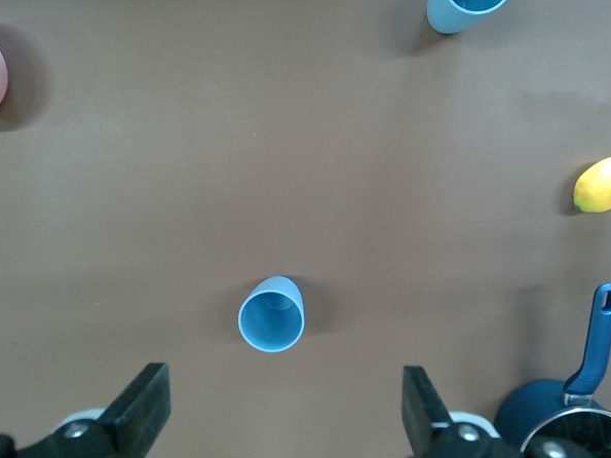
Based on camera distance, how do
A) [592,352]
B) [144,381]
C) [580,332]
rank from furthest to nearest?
1. [580,332]
2. [592,352]
3. [144,381]

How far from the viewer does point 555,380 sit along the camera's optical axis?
57.7 centimetres

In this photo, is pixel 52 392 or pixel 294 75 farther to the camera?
pixel 52 392

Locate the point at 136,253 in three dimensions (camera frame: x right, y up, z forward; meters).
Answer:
(-0.240, -0.034, 0.566)

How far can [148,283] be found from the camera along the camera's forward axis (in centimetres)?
57.3

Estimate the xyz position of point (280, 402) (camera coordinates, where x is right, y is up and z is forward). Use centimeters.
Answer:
(-3.7, -26.2, 59.9)

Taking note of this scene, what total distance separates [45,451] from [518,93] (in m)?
0.590

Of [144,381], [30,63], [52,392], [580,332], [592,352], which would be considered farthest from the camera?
[52,392]

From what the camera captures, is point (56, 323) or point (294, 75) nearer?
point (294, 75)

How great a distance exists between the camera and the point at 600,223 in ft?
1.772

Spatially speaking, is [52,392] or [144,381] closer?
[144,381]

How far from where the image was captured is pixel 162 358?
59.2 cm

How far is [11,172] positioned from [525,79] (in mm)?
705

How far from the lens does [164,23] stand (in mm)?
515

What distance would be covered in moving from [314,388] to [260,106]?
0.414 metres

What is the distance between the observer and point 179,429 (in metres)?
0.611

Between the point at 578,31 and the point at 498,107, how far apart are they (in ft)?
0.446

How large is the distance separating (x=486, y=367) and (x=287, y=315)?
1.010 feet

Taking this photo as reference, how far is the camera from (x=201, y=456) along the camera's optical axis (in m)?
0.618

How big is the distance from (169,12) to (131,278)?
362 millimetres

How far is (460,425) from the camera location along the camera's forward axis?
0.350 feet

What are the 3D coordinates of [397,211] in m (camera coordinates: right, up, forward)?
(0.127, 0.025, 0.546)

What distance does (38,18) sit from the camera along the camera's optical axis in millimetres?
519
